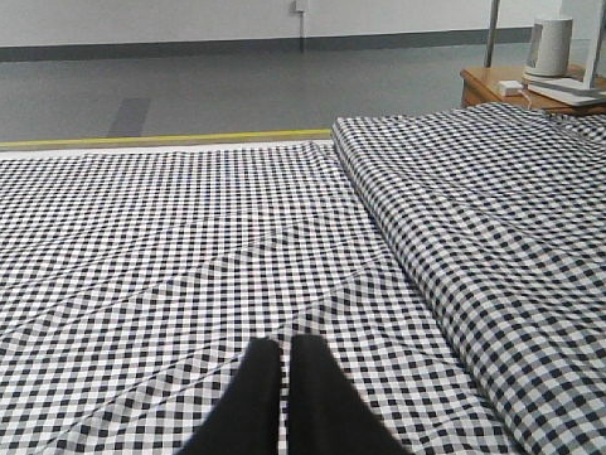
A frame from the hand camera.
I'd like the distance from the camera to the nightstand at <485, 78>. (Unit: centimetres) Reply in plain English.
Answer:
The nightstand at <485, 78> has a depth from the camera of 203.5 centimetres.
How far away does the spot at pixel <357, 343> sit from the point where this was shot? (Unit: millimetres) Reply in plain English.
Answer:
Along the camera's viewing axis, the spot at pixel <357, 343> is 832 millimetres out.
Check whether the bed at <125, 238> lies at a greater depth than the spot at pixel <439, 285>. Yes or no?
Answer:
yes
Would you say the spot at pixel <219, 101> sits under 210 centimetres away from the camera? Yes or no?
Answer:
no
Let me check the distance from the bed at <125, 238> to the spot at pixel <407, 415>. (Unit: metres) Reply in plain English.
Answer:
Between the bed at <125, 238> and the spot at pixel <407, 415>, the distance is 0.608 metres.
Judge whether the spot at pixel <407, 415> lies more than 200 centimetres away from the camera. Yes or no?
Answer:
no
